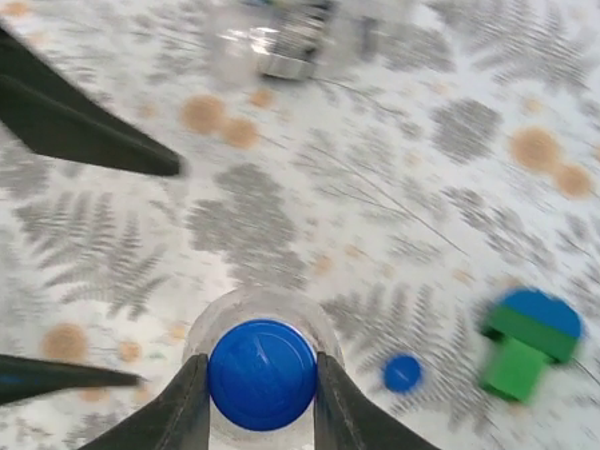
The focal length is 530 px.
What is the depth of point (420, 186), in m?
0.440
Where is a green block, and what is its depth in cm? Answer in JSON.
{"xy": [512, 377], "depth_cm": 36.9}
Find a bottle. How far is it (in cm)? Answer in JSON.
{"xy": [262, 337], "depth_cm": 13.9}
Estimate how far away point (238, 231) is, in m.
0.446
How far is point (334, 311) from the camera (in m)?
0.423
